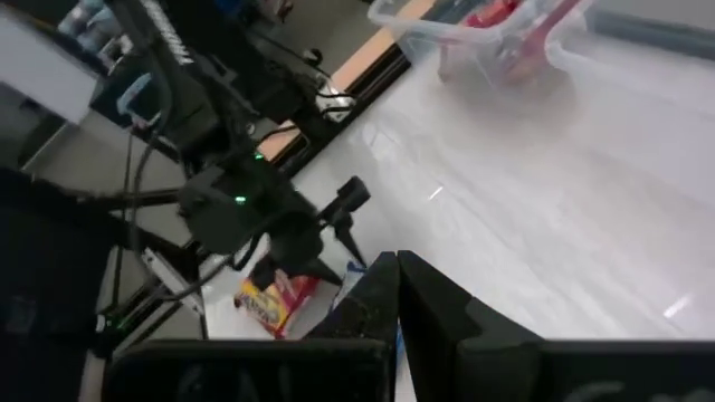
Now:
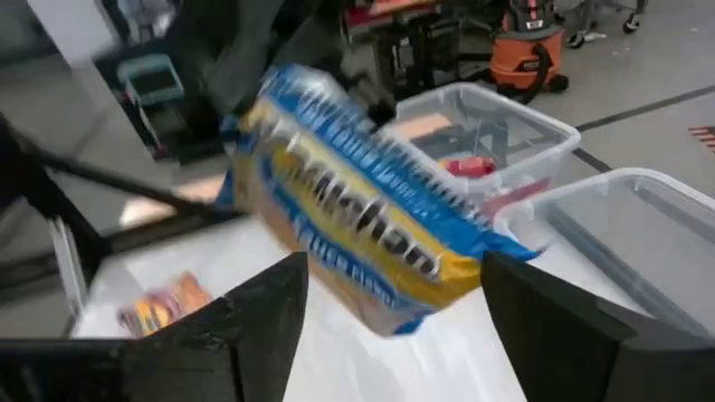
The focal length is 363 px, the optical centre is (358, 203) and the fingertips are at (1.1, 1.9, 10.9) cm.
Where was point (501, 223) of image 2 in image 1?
[553, 48]
